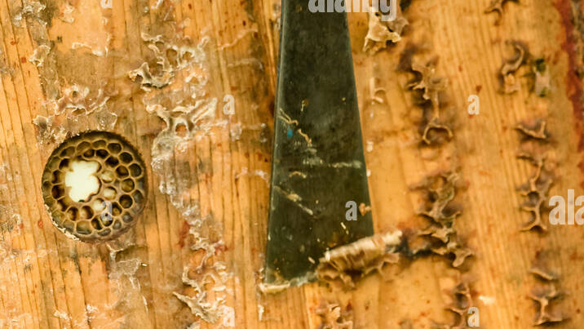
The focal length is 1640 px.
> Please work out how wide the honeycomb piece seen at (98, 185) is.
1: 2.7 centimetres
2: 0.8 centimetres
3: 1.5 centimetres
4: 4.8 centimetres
4
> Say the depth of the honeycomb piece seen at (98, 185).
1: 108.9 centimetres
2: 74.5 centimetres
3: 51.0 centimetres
2
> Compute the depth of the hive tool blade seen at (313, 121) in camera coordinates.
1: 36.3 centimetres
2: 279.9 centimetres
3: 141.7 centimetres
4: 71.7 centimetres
4
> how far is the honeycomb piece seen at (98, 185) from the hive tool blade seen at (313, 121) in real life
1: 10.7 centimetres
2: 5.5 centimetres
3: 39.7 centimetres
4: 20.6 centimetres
1
